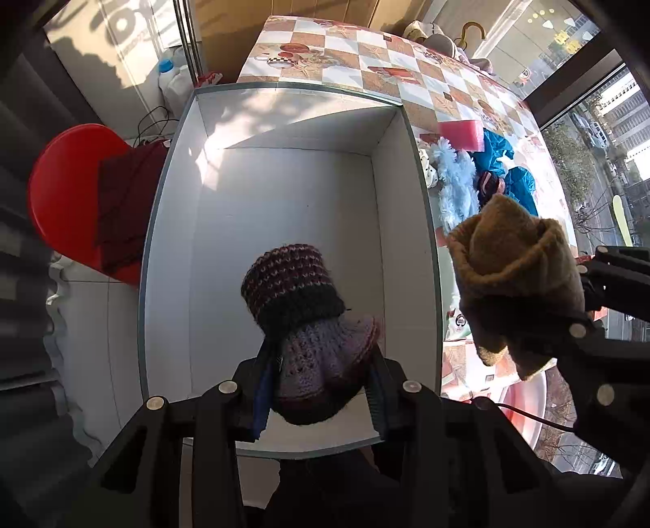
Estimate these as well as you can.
The estimated depth of point x=406, y=75 from the camera is 0.34 meters.
Point x=117, y=189 lies at roughly 0.43 meters from the camera.
Between point x=459, y=209 and point x=379, y=286, the distance is 0.13 meters.
